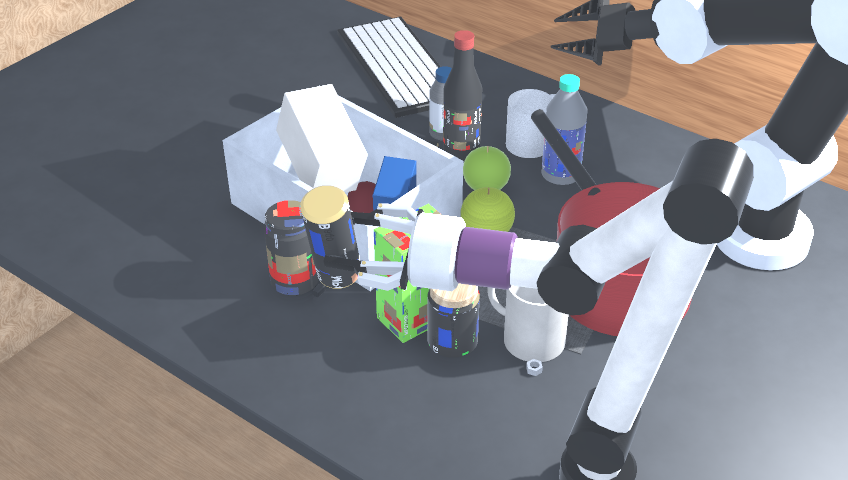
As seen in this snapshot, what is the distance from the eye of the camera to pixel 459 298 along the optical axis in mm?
1476

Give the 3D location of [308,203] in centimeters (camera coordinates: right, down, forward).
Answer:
(-12.6, -4.0, 125.8)

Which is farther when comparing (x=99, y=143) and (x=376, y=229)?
(x=99, y=143)

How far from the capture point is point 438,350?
153.6 centimetres

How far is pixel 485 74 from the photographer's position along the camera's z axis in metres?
2.079

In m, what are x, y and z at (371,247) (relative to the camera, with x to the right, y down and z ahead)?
(-0.072, 0.010, 1.594)

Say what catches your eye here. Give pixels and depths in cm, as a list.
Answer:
- jar (288, 249): 157.3 cm
- mug (521, 123): 184.6 cm

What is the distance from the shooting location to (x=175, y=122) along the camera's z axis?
6.447 feet

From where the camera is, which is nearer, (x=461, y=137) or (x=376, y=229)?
(x=376, y=229)

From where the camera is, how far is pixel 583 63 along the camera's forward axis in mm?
2079

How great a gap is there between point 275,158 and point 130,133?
0.295m

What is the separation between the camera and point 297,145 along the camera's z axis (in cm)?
167.5

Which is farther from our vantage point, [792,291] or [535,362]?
[792,291]

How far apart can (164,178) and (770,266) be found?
94.2 centimetres

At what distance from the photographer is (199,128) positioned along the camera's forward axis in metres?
1.951

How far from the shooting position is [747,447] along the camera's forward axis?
142.7 centimetres

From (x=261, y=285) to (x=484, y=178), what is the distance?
0.381m

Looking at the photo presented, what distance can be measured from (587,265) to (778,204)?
1.652 feet
